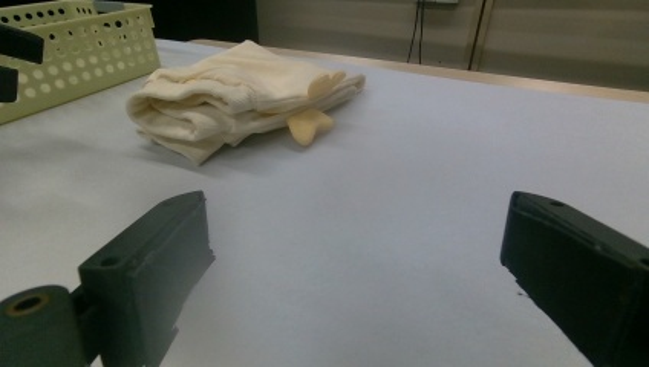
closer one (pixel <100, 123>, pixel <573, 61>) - pixel <100, 123>
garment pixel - <236, 92>
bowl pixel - no bowl in view
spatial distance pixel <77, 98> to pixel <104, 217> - 0.256 metres
